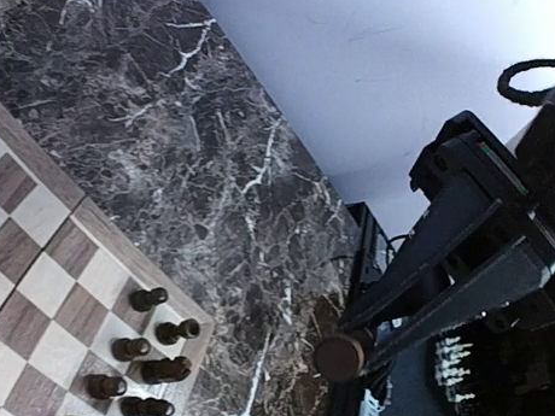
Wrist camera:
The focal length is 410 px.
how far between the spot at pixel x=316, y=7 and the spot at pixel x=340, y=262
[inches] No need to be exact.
~15 in

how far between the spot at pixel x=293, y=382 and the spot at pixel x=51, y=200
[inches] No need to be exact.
~12 in

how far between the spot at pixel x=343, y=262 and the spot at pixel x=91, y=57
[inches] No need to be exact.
~17 in

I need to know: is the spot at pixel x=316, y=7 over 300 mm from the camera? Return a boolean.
True

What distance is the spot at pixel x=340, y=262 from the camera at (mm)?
It's 593 mm away.

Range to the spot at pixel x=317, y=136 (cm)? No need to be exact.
Estimated at 70 cm.

